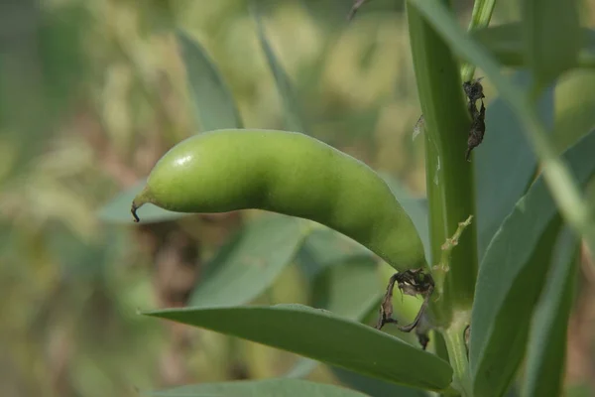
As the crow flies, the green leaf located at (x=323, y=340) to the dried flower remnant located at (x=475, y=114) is 0.065 m.
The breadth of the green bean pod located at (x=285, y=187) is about 0.019 m.
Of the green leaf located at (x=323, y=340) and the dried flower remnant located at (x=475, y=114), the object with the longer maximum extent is the green leaf.
